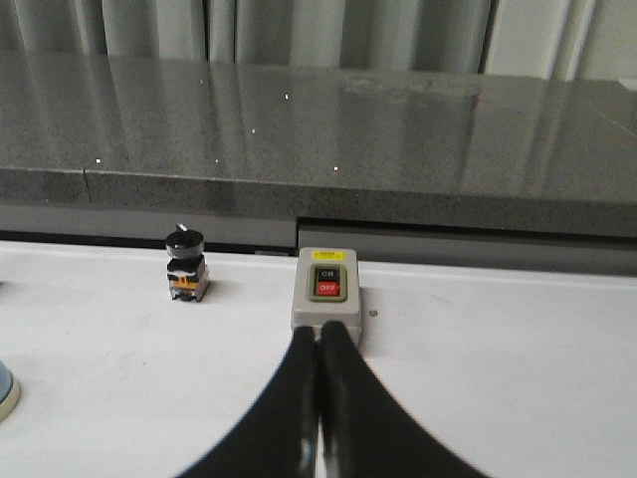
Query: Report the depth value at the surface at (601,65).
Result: 96.1 cm
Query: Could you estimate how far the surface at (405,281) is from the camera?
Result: 52.9 cm
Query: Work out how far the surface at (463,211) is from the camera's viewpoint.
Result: 50.8 cm
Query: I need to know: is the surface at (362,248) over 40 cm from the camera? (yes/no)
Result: yes
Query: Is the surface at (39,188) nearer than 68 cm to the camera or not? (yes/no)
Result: yes
